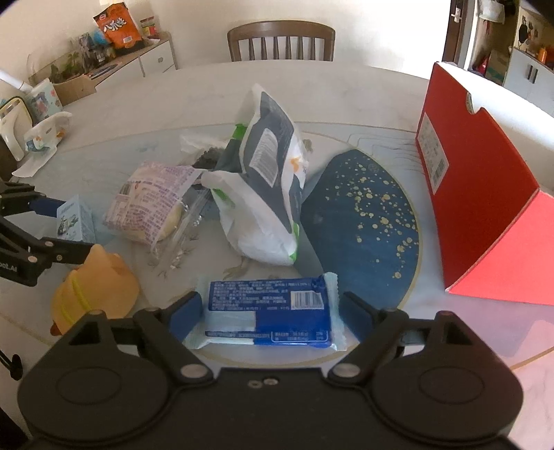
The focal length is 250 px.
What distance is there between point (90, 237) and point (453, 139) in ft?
1.07

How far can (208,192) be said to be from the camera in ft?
0.63

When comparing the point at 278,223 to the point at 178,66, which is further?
the point at 178,66

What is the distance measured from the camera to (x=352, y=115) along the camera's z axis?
30.3 cm

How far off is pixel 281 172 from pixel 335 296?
82 mm

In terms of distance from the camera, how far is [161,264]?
0.610 feet

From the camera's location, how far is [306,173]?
0.24 metres

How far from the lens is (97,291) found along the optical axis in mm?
128

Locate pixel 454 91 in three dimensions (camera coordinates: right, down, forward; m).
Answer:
(0.156, -0.124, 0.153)

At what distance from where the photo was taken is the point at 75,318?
0.12m

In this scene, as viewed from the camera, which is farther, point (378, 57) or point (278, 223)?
point (378, 57)

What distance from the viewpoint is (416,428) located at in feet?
0.11

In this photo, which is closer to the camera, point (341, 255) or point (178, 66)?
point (341, 255)

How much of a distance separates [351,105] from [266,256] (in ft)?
0.93

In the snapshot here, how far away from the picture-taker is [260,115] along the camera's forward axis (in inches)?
5.74

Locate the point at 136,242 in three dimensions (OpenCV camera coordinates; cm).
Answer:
(-11.5, 0.5, 20.0)

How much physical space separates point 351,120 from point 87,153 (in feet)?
1.27

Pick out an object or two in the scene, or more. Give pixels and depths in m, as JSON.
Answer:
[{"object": "blue snack pack", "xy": [268, 313], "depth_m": 0.145}]
